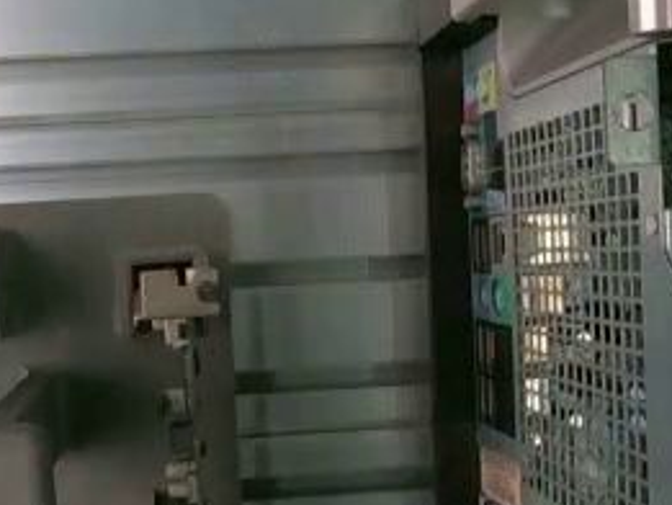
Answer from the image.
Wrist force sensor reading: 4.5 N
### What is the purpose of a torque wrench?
A torque wrench is used to tighten a fastener to a specified torque.

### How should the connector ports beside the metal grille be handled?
Gently, without forcing or bending them.

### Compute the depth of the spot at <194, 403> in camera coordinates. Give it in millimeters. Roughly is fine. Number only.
301

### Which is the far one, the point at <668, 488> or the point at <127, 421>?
point at <127, 421>

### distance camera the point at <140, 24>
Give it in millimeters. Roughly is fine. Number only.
370

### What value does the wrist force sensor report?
The wrist force sensor reports 4.5 N.

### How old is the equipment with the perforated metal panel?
The age of the equipment cannot be determined from the photo.

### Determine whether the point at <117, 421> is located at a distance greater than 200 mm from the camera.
yes

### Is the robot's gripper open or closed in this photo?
Cannot tell; no gripper is clearly visible.

